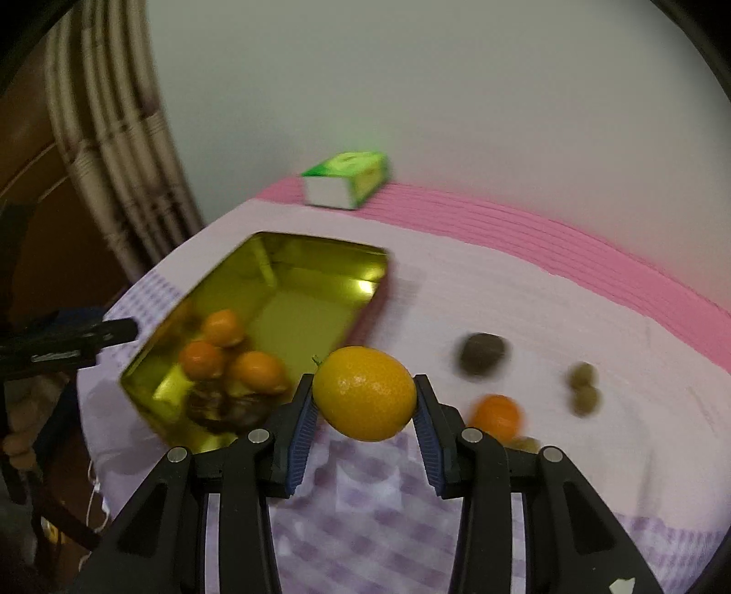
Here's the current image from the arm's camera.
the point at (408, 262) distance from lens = 32.1 cm
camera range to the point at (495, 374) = 21.2 cm
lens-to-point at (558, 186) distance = 32.3 cm
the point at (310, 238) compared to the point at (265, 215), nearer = The point at (310, 238)
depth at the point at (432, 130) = 38.1 cm
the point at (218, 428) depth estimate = 19.7 cm
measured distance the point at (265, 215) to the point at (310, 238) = 21.8 cm
